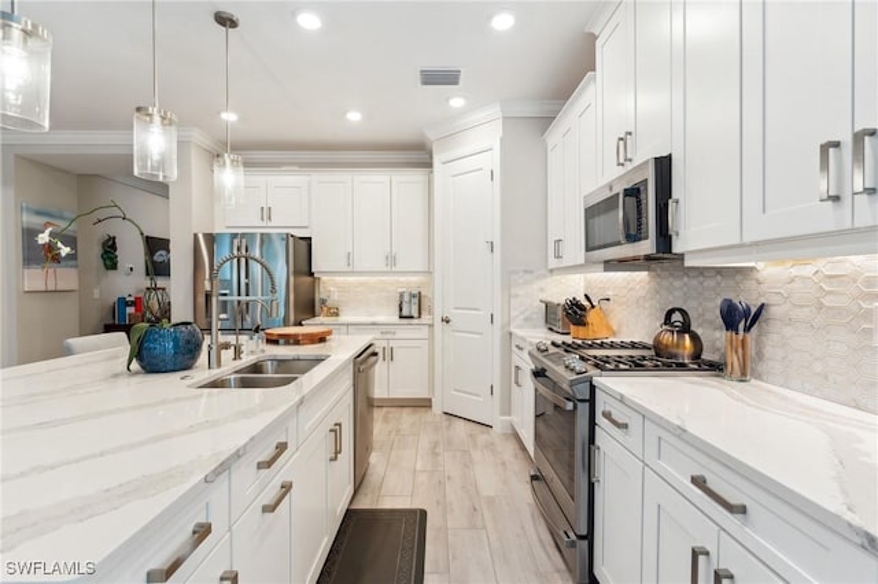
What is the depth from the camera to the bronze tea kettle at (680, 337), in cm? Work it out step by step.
Edges: (677, 307), (677, 361)
Actual size parallel to the image plane: about 24.2 cm
Size in pixels = 361 - 307 = 54 px
Focal length: about 420 px
Distance = focal length * actual size / size in pixels = 420 * 24.2 / 54 = 188.2 cm
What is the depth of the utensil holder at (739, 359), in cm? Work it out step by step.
Edges: (737, 332), (737, 380)
Actual size parallel to the image plane: about 17.9 cm
Size in pixels = 380 - 332 = 48 px
Distance = focal length * actual size / size in pixels = 420 * 17.9 / 48 = 156.6 cm
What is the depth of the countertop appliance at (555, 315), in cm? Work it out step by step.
Edges: (552, 300), (559, 333)
Actual size parallel to the image plane: about 26.3 cm
Size in pixels = sqrt((559 - 552)^2 + (333 - 300)^2) = 34 px
Distance = focal length * actual size / size in pixels = 420 * 26.3 / 34 = 324.9 cm
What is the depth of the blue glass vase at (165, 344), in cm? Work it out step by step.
Edges: (137, 349), (202, 349)
Actual size parallel to the image plane: about 25.3 cm
Size in pixels = 202 - 137 = 65 px
Distance = focal length * actual size / size in pixels = 420 * 25.3 / 65 = 163.5 cm
